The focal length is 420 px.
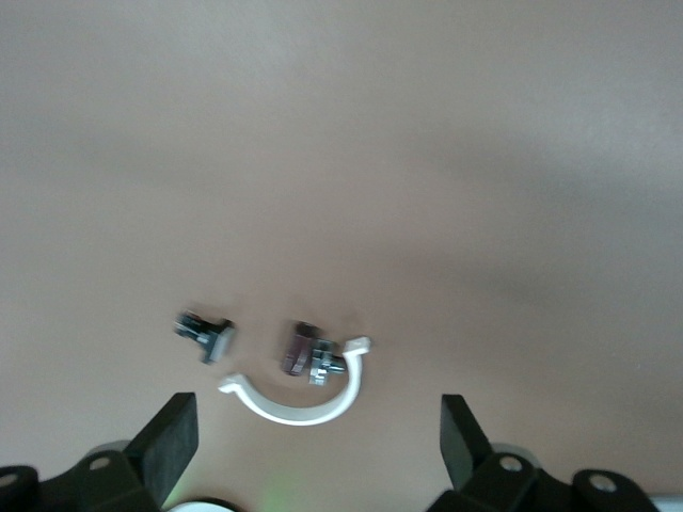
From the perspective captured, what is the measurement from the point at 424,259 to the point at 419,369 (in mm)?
147

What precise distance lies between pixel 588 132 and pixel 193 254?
43.1 cm

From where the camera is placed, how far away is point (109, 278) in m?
0.50

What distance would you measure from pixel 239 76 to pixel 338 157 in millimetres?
123

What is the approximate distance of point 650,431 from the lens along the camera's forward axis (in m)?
0.52

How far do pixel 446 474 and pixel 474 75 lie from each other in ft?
1.68

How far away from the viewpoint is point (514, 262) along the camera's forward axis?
0.45 meters

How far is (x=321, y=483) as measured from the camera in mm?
601

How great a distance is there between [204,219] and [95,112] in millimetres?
151

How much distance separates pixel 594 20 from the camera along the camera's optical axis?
0.36 m

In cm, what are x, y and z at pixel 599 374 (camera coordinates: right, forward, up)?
(30.7, 49.6, -13.8)

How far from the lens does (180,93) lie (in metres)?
0.41

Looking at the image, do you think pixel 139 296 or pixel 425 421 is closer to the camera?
pixel 139 296

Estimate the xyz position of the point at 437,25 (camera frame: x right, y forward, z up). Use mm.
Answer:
(83, 369, 212)

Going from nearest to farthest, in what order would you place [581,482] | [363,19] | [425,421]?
1. [581,482]
2. [363,19]
3. [425,421]

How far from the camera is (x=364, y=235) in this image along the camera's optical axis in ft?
1.48

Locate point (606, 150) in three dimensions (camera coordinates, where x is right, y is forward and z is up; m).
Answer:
(0.254, 0.398, 0.106)

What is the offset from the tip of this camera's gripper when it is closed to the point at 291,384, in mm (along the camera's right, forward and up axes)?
(-58, 372, -99)

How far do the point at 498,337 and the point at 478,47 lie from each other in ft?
1.02

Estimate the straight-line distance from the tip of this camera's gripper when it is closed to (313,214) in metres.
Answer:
0.30

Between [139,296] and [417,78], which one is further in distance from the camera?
[139,296]

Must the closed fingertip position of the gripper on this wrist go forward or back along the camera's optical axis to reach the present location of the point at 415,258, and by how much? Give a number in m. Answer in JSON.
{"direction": "forward", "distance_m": 0.292}

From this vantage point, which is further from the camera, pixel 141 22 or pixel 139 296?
pixel 139 296

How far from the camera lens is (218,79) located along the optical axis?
0.40m

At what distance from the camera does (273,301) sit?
0.49 metres

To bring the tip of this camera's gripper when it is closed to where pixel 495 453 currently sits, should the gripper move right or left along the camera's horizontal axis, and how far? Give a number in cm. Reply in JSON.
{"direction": "right", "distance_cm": 5.3}

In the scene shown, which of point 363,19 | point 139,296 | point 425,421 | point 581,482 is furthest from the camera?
point 425,421
